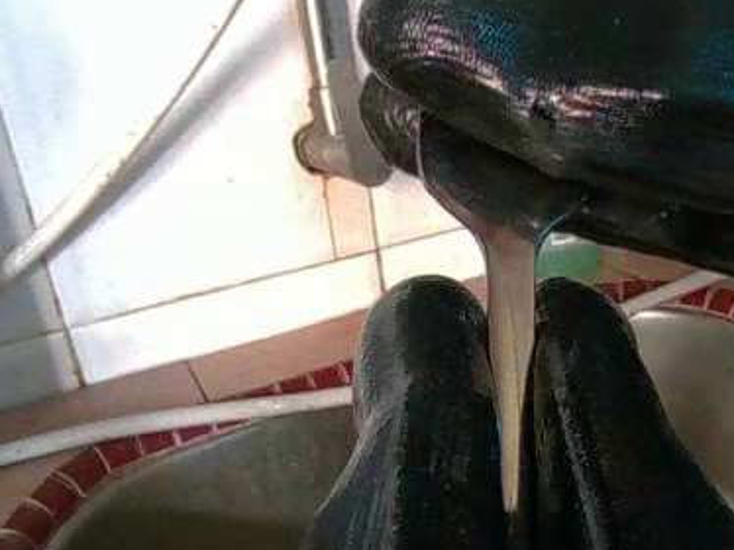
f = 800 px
Prompt: What depth does the camera see the spot at pixel x=460, y=330 at? Answer in metres.
Response: 0.085

Prompt: Camera-to-spot at pixel x=570, y=384 range? Answer in metres.
Response: 0.072

Prompt: Checking: how far is the spot at pixel x=415, y=240 from the spot at pixel x=2, y=24? Answer in metres.
Response: 0.263

Prompt: Compared with the spot at pixel x=493, y=181, is the spot at pixel x=2, y=24 farther from the camera?
Response: Yes.

Prompt: What's the distance to the spot at pixel x=493, y=501 from the camera position? Answer in metres.
Response: 0.062

Prompt: Which of the spot at pixel x=415, y=240 and the spot at pixel x=725, y=256 is at the greater distance from the camera?
Response: spot at pixel x=415, y=240

Prompt: The spot at pixel x=725, y=256 to the spot at pixel x=460, y=330, how far? Answer in metres.
Response: 0.051

Prompt: I need the actual distance from the spot at pixel x=493, y=181 to the spot at pixel x=493, y=501, not the on-screen one. Answer in metres.
Response: 0.046

